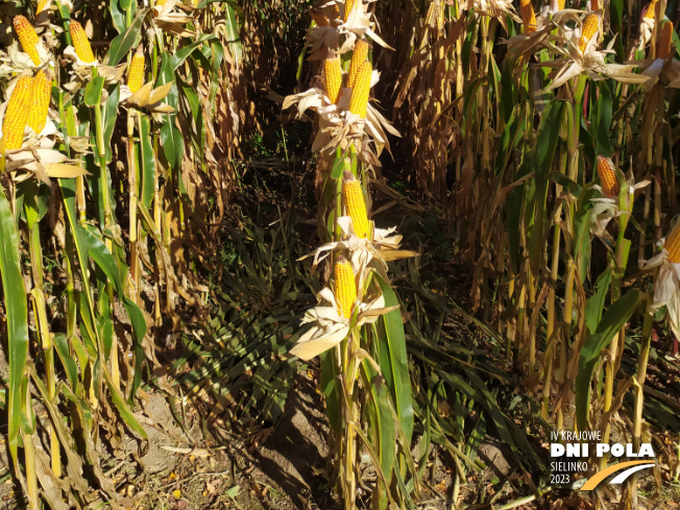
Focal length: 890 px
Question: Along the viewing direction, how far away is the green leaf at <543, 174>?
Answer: 7.8 feet.

